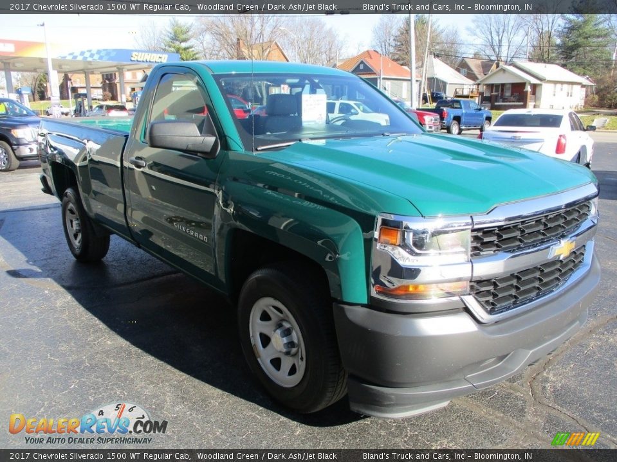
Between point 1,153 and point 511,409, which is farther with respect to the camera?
point 1,153

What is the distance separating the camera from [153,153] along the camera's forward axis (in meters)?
3.80

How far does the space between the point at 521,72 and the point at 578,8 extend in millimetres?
17092

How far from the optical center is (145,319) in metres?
4.31

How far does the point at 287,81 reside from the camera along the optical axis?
3745 millimetres

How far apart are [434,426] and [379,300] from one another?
41.2 inches

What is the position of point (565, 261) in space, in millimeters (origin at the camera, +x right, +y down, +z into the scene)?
(1386, 163, 2780)

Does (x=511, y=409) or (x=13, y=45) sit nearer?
(x=511, y=409)

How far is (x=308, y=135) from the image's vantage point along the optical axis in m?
3.36

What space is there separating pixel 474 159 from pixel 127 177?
272 cm

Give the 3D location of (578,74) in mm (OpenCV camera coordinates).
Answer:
(37054, -21493, 70990)

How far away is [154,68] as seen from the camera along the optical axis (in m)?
4.15

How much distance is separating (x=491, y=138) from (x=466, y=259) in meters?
10.0

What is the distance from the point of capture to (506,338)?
2.36m

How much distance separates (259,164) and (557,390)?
227cm

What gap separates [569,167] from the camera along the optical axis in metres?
3.08

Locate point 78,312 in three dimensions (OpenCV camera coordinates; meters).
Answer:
(-1.98, 0.70, 4.44)

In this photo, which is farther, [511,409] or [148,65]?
[148,65]

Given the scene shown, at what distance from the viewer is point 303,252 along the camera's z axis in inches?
99.3

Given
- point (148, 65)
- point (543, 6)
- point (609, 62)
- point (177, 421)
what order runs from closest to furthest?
point (177, 421)
point (148, 65)
point (543, 6)
point (609, 62)

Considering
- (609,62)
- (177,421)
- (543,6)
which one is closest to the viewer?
(177,421)

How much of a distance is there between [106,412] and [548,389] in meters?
2.67

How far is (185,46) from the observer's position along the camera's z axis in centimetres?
6008
